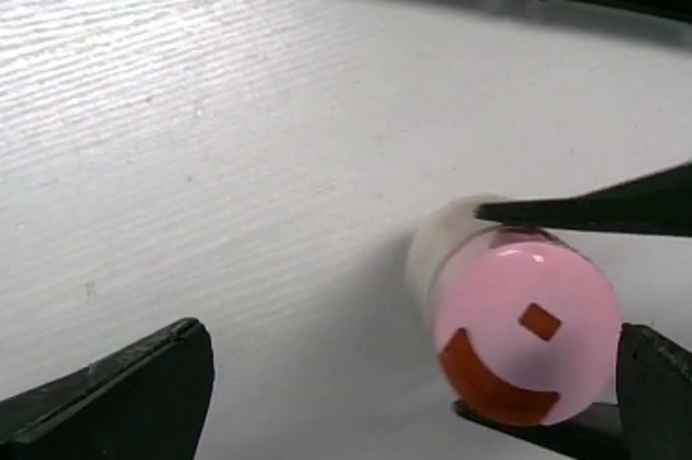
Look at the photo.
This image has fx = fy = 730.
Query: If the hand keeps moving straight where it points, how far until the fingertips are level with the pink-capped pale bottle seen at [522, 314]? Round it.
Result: 2 cm.
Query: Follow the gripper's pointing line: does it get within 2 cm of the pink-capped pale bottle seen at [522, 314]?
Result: No.
